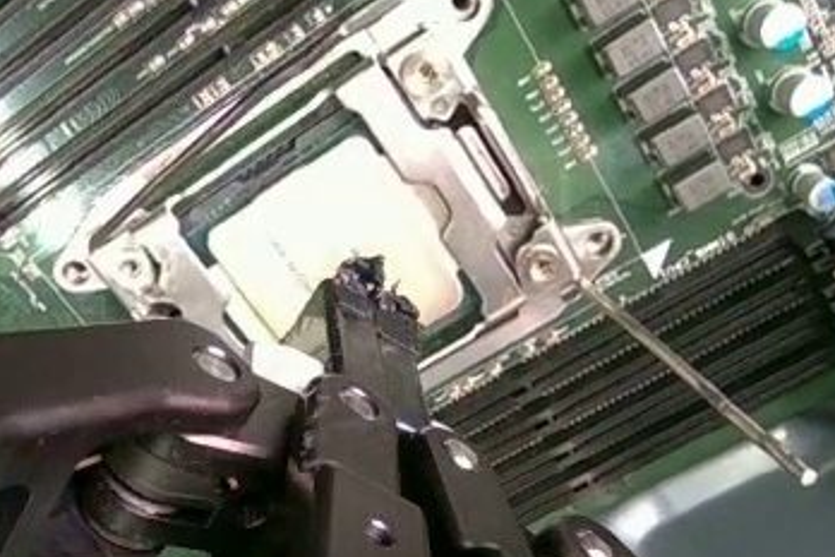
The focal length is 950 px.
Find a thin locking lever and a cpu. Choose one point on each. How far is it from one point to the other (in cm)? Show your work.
Thin locking lever: at (694, 380), depth ≈ 19.9 cm
Cpu: at (298, 229), depth ≈ 18.8 cm
Offset across the image ≈ 8.9 cm
Depth offset = 19.9 - 18.8 = 1.1 cm
Total distance = sqrt(offset across the image^2 + depth offset^2) = sqrt(8.9^2 + 1.1^2) = 9.0 cm
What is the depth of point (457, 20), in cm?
17.4
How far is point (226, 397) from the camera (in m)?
0.110
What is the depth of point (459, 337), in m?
0.200
